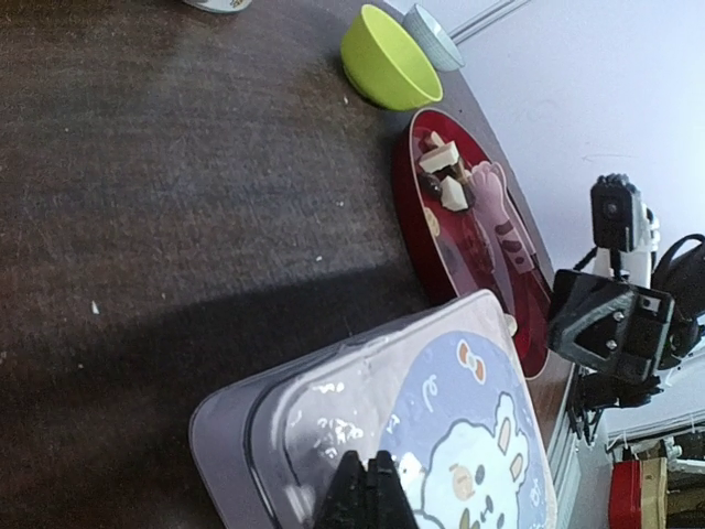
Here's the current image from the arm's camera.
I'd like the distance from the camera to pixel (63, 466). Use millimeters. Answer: 81 millimeters
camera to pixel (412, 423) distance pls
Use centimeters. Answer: 11.8 centimeters
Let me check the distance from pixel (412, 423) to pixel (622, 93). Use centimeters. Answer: 79.9 centimeters
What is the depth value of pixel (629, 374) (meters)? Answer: 0.212 meters
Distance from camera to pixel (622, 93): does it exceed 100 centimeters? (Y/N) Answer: N
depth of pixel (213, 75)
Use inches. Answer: 7.3 inches
